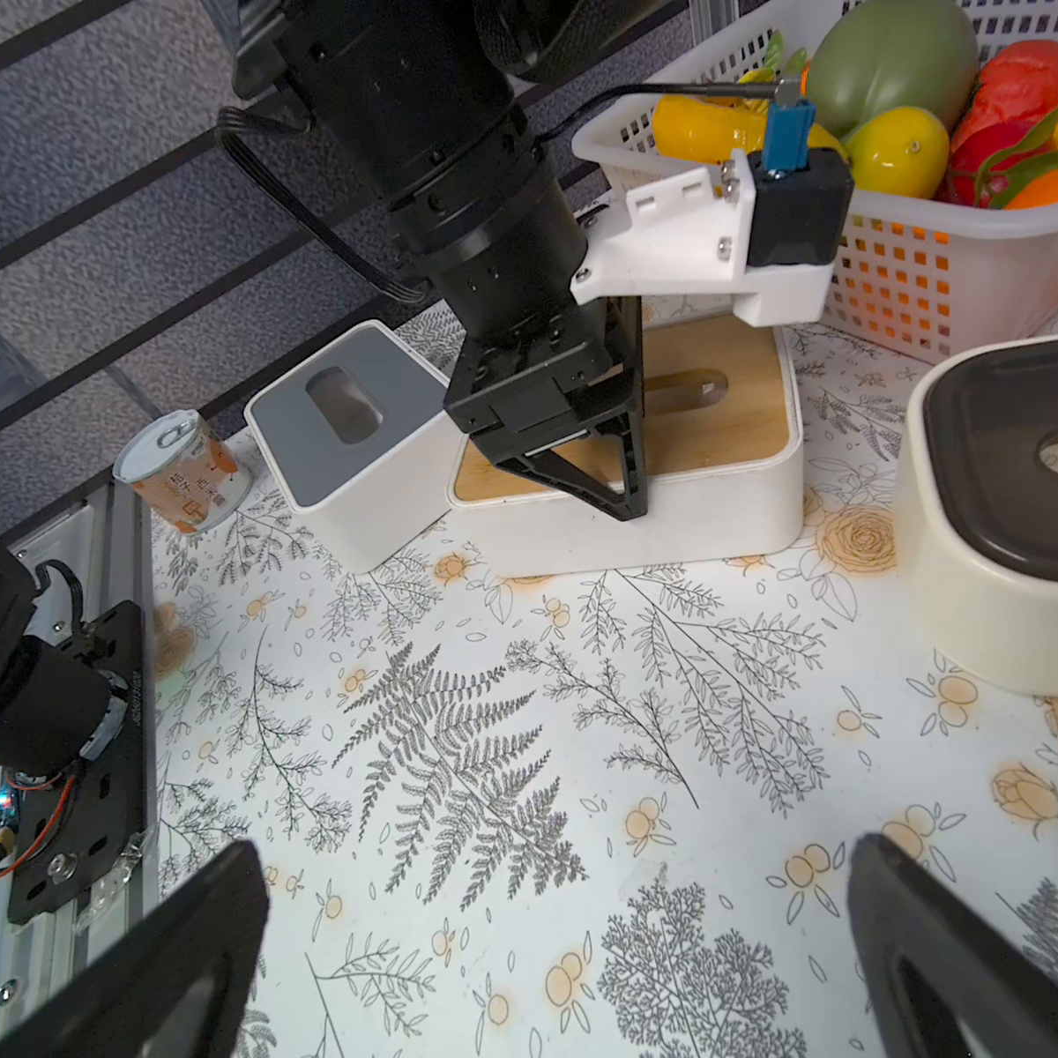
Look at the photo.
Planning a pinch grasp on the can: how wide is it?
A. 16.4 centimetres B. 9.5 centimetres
B
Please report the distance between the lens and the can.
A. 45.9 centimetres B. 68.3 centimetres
A
